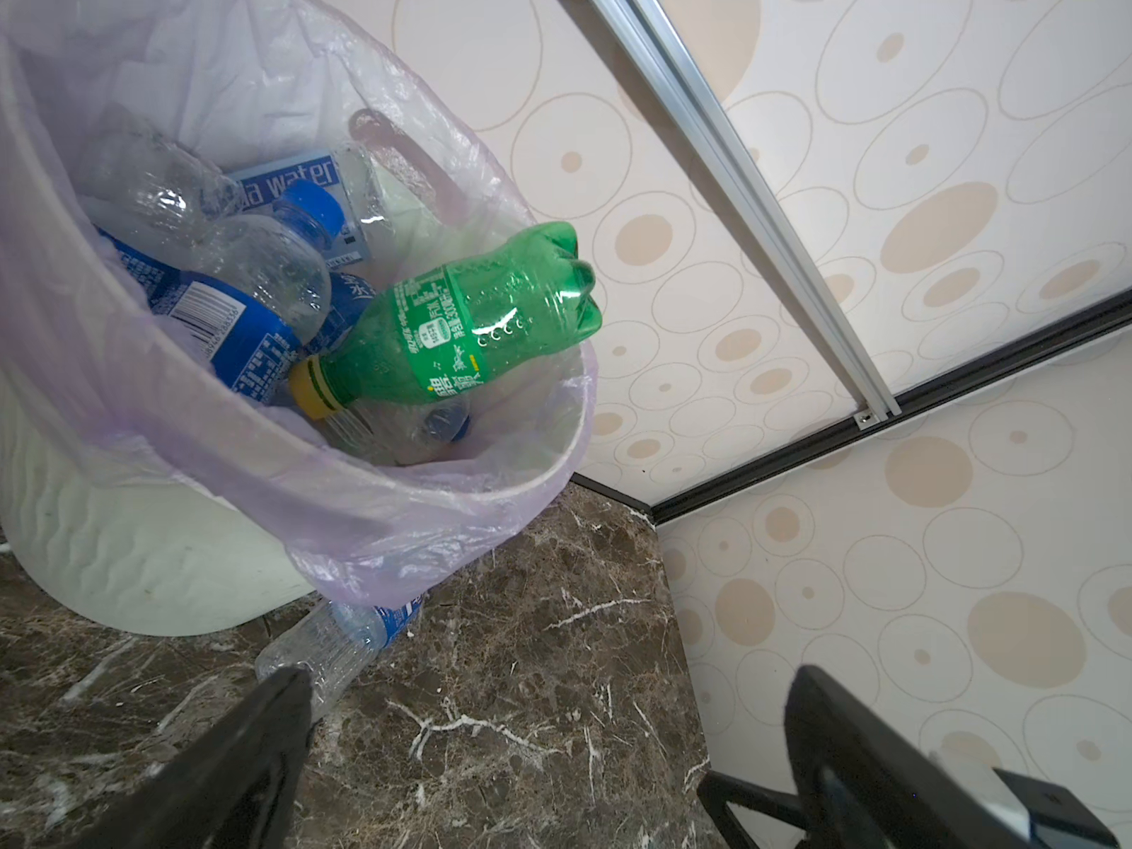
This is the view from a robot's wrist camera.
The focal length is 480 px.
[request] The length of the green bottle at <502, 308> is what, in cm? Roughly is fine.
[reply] That's around 17 centimetres.
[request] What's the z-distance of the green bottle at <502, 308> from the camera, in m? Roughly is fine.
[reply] Looks like 0.23 metres.
